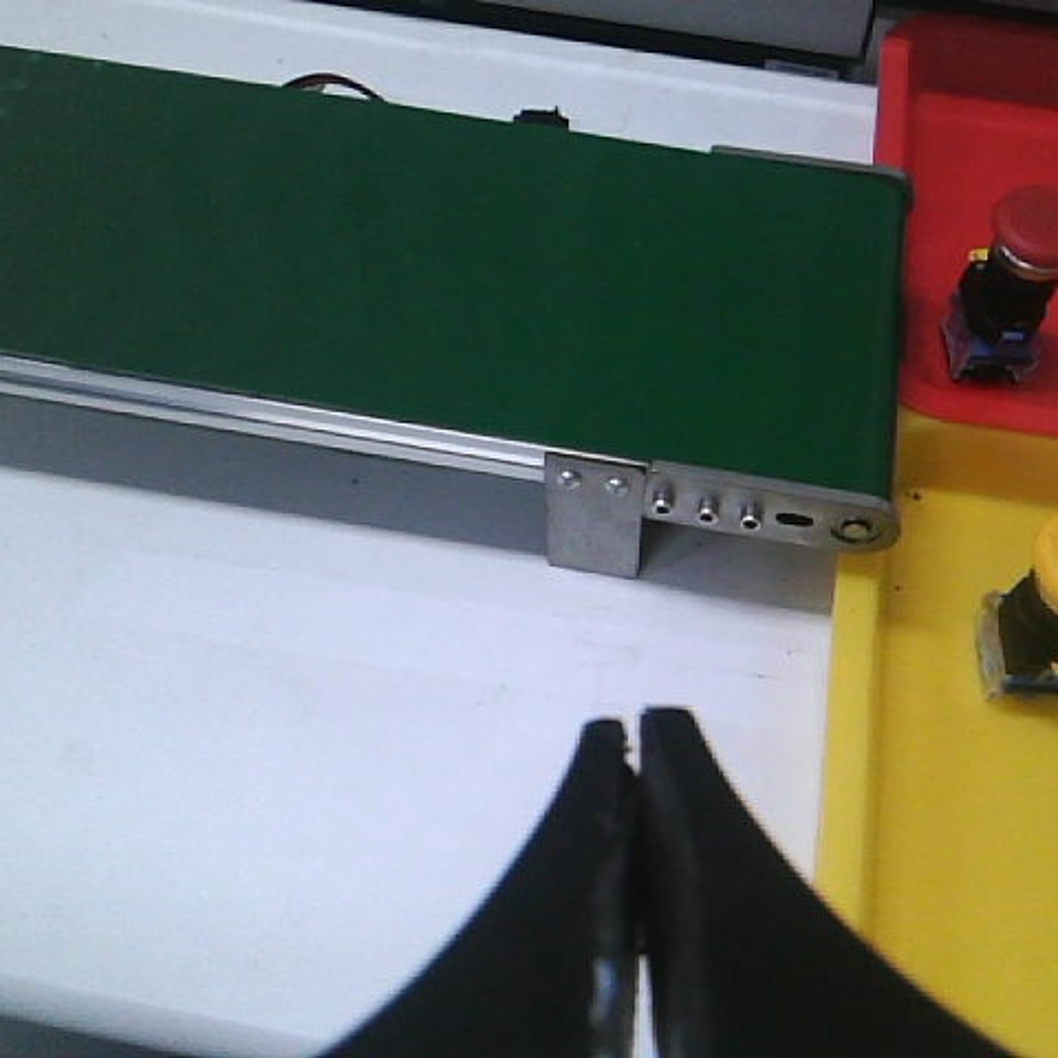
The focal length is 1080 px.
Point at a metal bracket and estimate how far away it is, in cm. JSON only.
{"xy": [594, 494], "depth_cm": 35.6}
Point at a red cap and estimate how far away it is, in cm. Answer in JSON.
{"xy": [1048, 230], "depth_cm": 39.3}
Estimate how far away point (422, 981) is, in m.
0.069
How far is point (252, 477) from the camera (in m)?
0.418
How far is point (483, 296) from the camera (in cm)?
37.7
